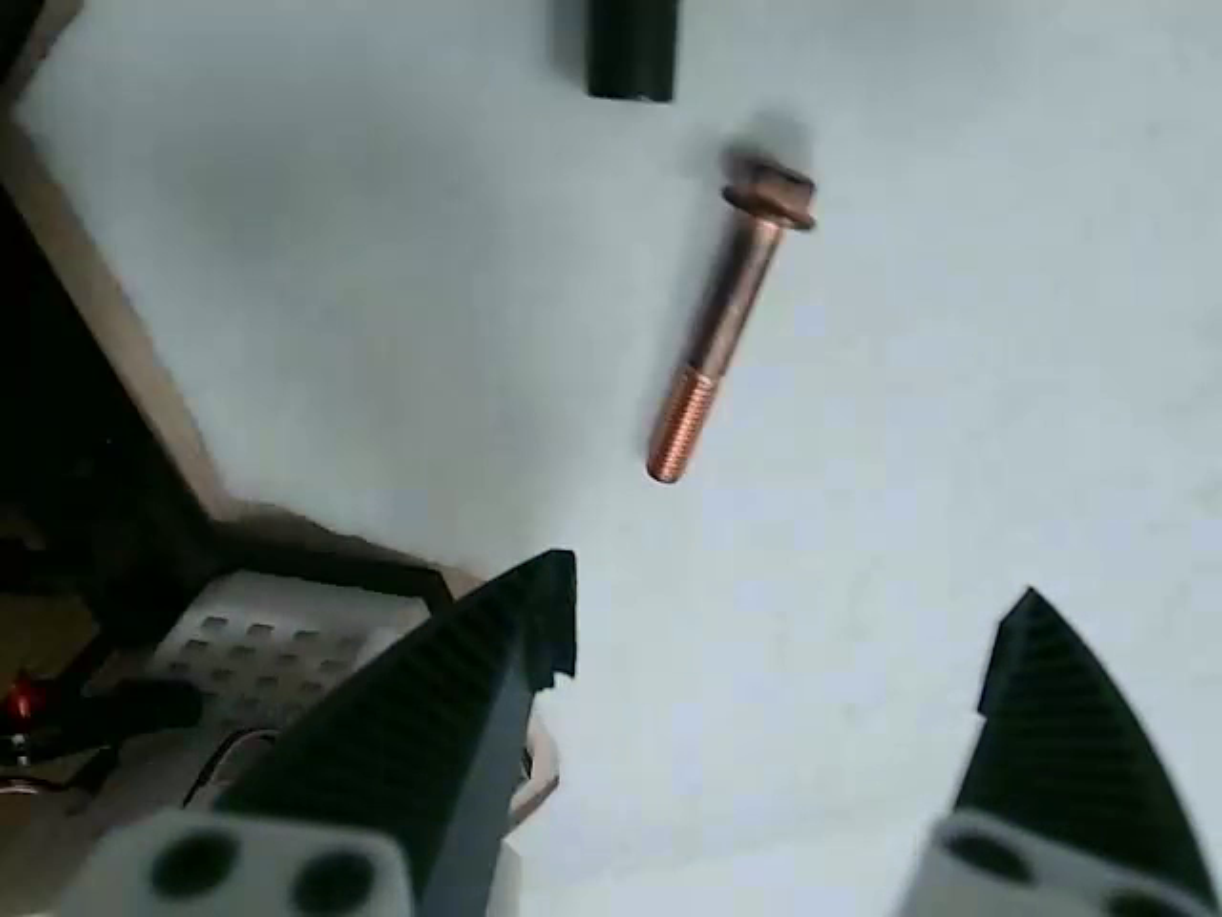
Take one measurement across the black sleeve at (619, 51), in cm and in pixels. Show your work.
True size: about 1.8 cm
Opposite edges: (585, 51), (676, 51)
Size in the image = 676 - 585 = 91 px
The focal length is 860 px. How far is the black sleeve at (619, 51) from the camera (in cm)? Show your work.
Distance = focal length * true size / size in the image = 860 * 1.8 / 91 = 17.0 cm
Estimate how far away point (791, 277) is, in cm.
18.8
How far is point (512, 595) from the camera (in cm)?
12.3
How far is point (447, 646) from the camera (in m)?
0.111
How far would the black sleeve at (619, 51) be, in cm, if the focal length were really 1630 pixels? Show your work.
Distance = focal length * true size / size in the image = 1630 * 1.8 / 91 = 32.2 cm
